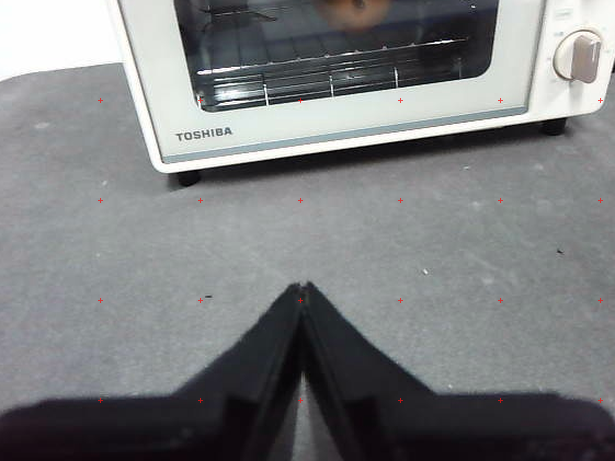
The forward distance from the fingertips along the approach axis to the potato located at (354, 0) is 260 mm.
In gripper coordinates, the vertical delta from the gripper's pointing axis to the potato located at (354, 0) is 79 mm up.
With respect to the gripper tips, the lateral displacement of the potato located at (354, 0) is 35 mm right.
